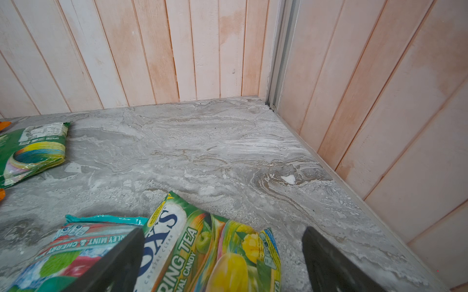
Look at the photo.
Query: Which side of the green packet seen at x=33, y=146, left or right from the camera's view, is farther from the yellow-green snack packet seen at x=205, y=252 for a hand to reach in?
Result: left
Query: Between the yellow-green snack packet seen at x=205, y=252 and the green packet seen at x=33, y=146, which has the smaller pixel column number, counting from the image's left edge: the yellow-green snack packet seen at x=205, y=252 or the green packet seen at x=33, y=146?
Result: the green packet
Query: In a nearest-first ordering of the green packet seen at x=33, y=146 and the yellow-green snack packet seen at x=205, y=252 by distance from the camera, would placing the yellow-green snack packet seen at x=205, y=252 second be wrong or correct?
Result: wrong
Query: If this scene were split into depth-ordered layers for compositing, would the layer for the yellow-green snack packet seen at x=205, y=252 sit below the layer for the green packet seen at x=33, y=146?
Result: no
